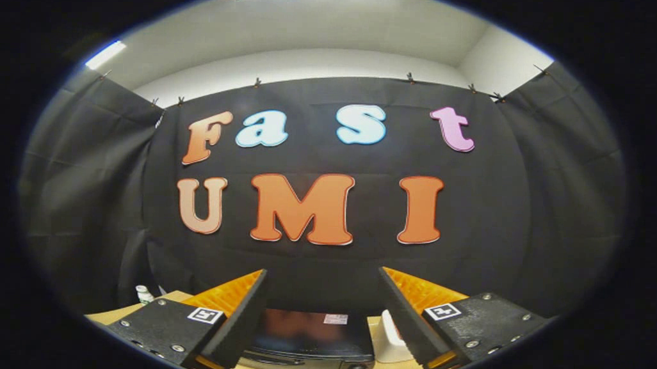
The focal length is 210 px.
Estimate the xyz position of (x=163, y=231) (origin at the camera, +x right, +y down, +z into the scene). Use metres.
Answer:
(-0.891, 0.269, 0.849)

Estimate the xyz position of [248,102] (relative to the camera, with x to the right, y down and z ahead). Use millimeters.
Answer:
(-403, -491, 940)

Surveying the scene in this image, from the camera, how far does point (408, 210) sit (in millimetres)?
769

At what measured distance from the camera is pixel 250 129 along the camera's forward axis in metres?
0.902

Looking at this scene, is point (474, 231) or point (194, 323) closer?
point (194, 323)

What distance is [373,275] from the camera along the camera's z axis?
727 mm

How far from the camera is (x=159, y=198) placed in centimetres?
87.8

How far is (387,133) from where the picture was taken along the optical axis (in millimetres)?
843

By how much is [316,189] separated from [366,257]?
35.7 cm

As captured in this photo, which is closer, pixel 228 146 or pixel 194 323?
pixel 194 323

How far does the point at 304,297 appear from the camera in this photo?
728 mm

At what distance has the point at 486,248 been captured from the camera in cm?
72.0

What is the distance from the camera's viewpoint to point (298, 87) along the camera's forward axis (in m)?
0.931

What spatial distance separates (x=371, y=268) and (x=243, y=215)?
57.6 cm

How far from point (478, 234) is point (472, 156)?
16.12 inches

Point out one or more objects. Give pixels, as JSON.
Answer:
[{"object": "black toaster oven", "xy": [310, 343]}, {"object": "light wooden table", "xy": [120, 311]}, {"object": "green cap", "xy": [144, 295]}]

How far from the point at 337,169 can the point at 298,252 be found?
404mm
